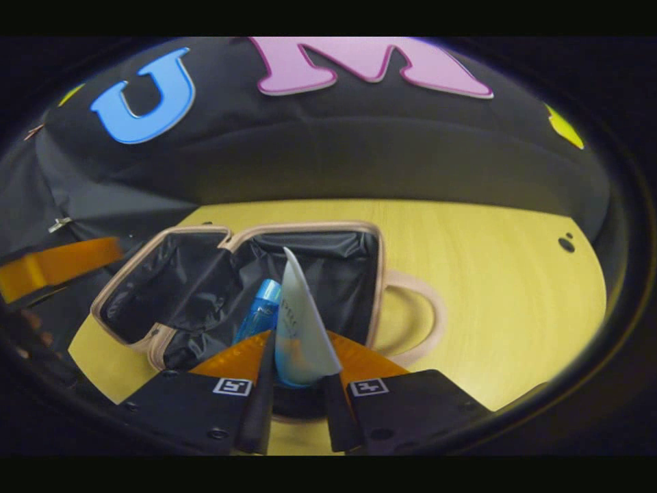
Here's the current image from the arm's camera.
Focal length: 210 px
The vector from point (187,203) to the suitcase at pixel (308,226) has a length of 49.0 cm.
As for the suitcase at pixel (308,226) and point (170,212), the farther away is point (170,212).
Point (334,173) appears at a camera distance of 39.2 cm.
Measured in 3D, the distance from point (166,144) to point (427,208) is 62.5 cm.
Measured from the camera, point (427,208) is 40.3 cm away.
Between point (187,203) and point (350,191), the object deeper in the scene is point (187,203).
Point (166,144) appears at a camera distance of 30.7 cm.
